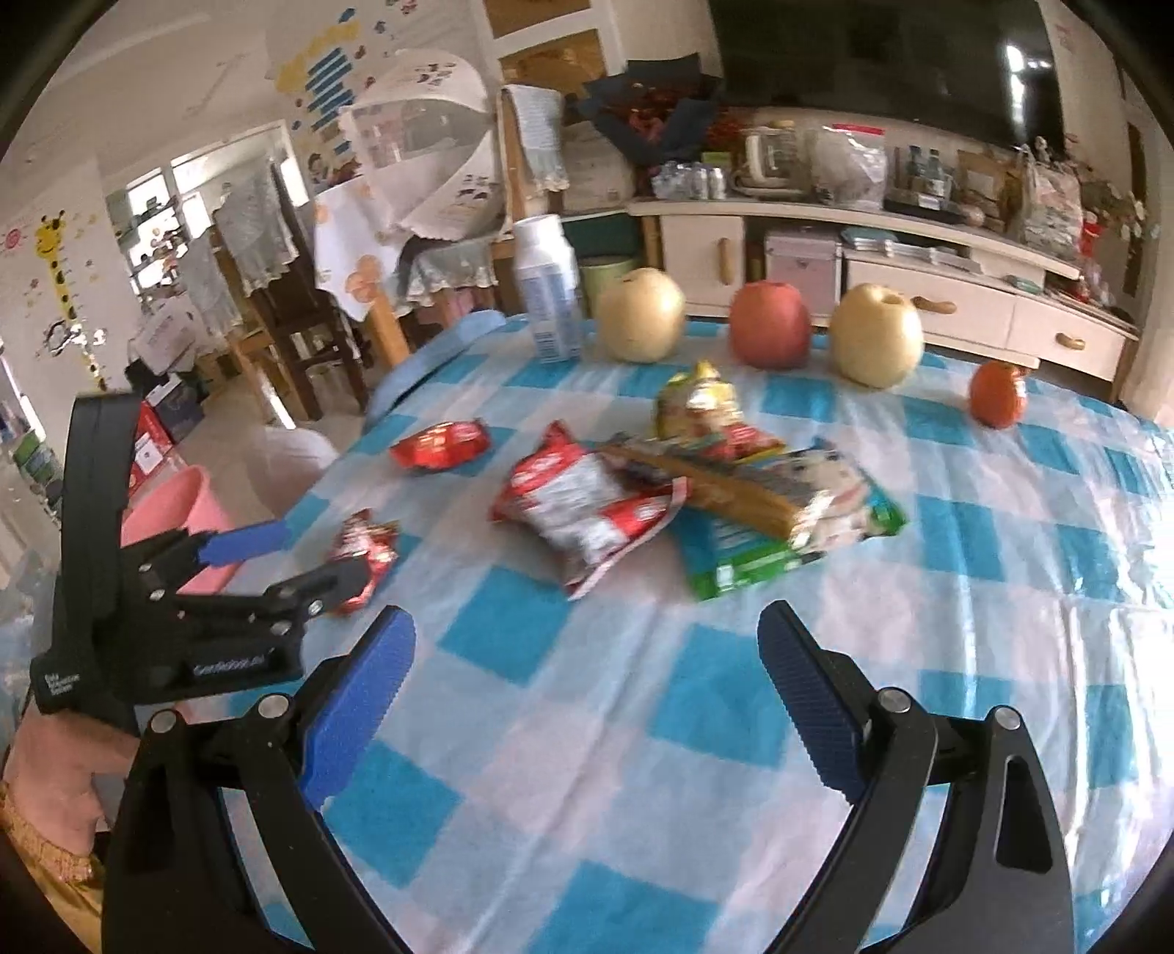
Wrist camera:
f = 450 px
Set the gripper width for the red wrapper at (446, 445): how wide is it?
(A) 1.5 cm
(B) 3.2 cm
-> B
